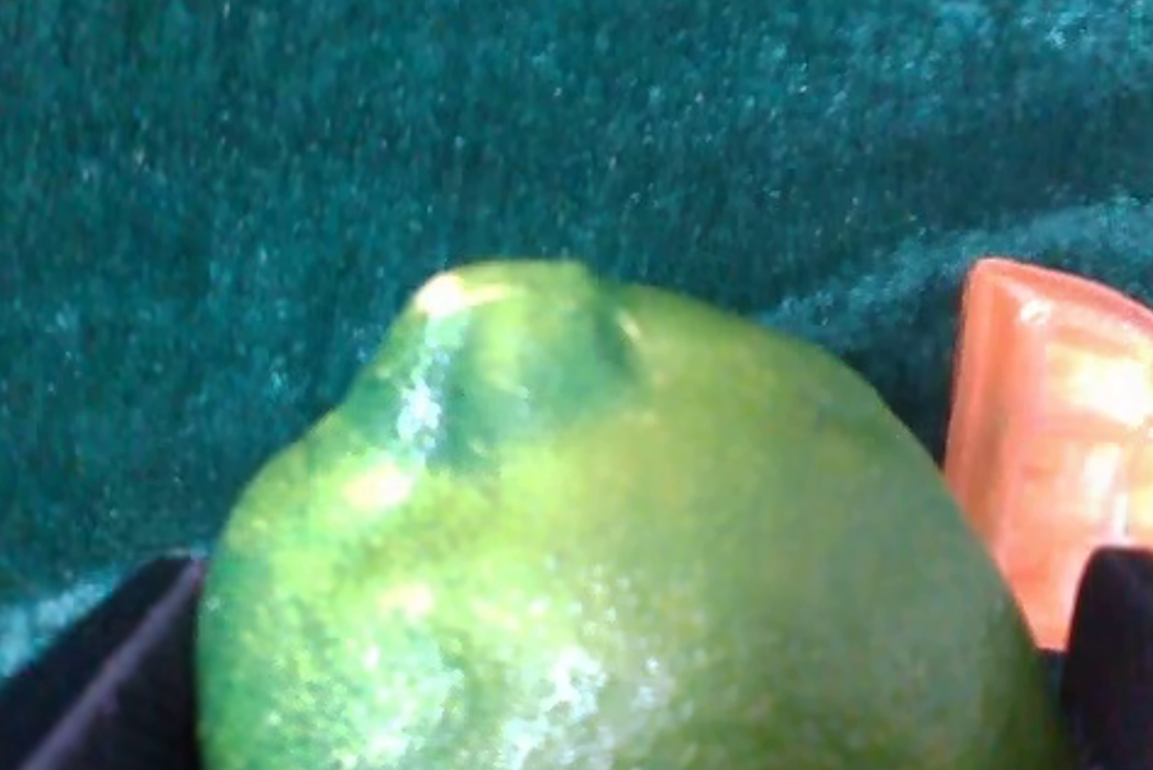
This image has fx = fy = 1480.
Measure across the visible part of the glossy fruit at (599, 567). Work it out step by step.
Physical size ≈ 5.5 cm
Edge pixels: (208, 567), (990, 567)
Size in the image = 990 - 208 = 782 px
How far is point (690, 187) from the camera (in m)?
0.304
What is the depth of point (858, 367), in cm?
32.0
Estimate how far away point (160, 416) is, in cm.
29.6
